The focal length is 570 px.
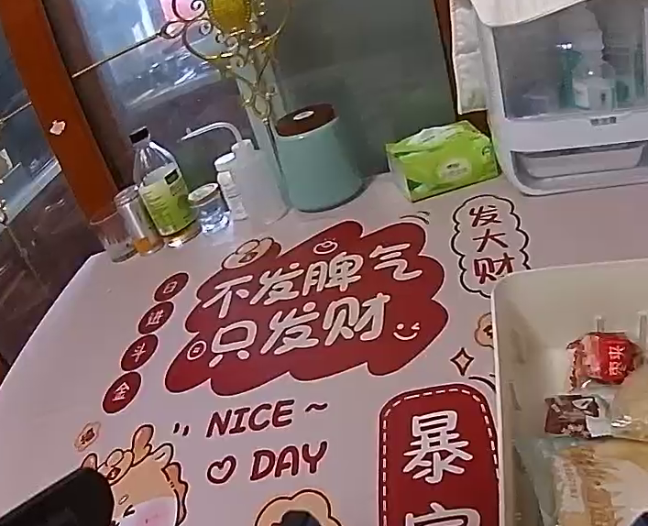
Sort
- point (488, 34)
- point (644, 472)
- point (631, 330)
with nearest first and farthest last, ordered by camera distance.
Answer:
1. point (644, 472)
2. point (631, 330)
3. point (488, 34)

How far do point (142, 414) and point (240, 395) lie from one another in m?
0.121

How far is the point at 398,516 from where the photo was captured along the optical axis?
0.360 meters

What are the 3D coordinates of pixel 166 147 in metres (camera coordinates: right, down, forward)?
(-0.260, -0.189, 0.873)

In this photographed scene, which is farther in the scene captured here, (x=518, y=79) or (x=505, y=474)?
(x=518, y=79)

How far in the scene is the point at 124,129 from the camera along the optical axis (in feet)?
2.917

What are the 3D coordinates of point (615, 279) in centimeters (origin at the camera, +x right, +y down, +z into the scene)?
(21.7, 0.7, 38.2)

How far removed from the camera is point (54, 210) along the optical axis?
1886 millimetres

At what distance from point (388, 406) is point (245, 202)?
0.460 m

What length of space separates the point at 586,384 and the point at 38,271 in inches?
71.68

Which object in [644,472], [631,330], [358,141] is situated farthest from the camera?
[358,141]

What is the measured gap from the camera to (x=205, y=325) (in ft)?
2.139

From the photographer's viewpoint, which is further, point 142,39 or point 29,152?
point 29,152

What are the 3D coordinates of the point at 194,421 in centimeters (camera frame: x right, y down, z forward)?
(-12.9, 14.6, 51.8)

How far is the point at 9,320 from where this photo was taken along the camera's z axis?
61.73 inches

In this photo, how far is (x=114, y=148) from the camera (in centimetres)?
90.8

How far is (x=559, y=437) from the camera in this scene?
318 millimetres

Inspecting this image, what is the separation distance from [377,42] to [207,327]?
0.457m

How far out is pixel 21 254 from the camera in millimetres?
1686

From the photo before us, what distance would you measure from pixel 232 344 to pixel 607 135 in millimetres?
477

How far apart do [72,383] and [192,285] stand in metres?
0.205

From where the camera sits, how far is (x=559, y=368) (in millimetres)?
413
